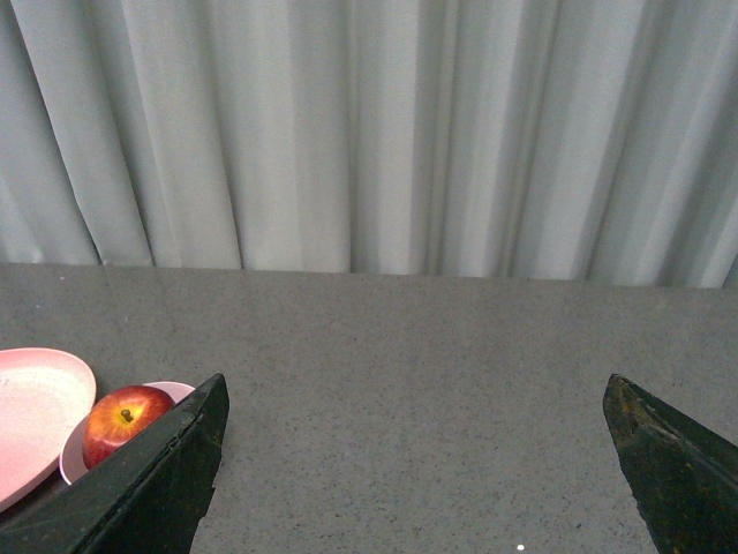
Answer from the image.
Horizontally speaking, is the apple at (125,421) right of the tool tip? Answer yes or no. No
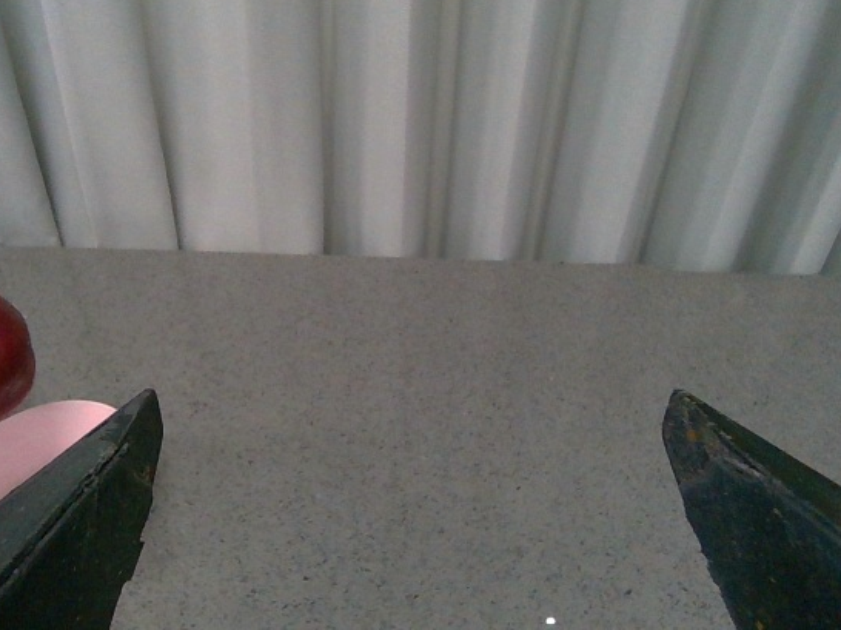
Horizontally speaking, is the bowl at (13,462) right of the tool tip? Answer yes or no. No
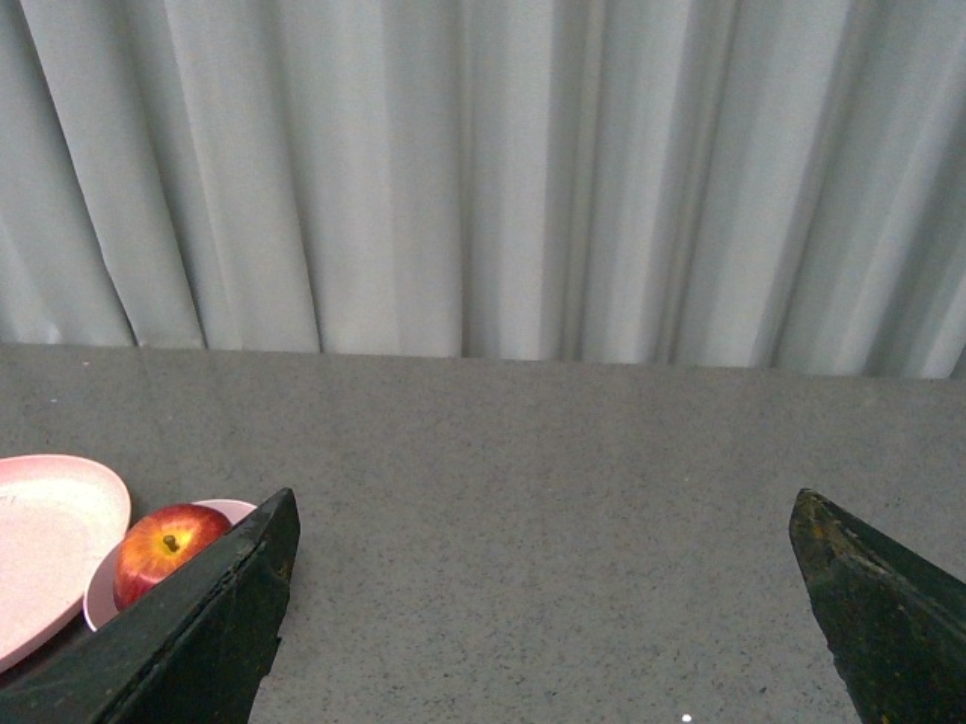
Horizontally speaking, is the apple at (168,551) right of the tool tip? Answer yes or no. No
